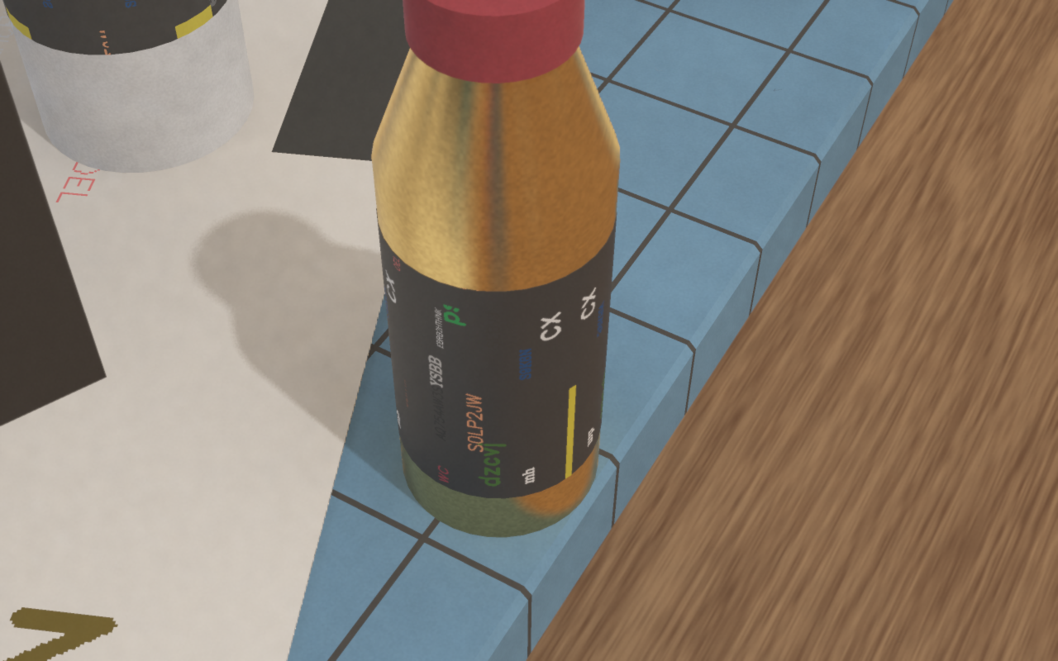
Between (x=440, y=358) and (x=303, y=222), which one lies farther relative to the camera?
(x=303, y=222)

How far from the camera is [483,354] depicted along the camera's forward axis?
0.869 ft

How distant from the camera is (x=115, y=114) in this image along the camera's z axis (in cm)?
37.3

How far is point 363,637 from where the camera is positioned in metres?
0.294

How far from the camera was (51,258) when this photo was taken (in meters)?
0.162

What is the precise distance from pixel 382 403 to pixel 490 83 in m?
0.124

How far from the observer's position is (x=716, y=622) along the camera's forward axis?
3.748 feet

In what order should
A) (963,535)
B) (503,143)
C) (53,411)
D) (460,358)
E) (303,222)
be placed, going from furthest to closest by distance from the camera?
(963,535)
(303,222)
(53,411)
(460,358)
(503,143)

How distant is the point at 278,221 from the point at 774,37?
0.541 feet

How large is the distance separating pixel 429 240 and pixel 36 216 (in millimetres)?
97

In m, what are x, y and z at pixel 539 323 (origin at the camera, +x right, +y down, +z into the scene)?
(0.002, -0.001, 0.260)

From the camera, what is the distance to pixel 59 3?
0.348 meters

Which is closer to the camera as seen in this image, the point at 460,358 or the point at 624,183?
the point at 460,358

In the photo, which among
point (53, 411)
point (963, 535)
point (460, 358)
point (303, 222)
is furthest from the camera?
point (963, 535)

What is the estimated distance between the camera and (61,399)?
0.335m

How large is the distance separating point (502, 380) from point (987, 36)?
5.062ft

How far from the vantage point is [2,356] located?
0.549ft

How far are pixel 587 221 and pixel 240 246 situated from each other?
148mm

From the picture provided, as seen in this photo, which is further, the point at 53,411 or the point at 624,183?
the point at 624,183

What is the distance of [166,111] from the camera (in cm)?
37.6

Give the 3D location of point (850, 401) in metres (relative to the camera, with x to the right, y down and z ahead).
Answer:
(0.295, 0.065, 1.297)

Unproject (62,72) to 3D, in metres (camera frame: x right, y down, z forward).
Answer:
(-0.121, -0.067, 0.365)
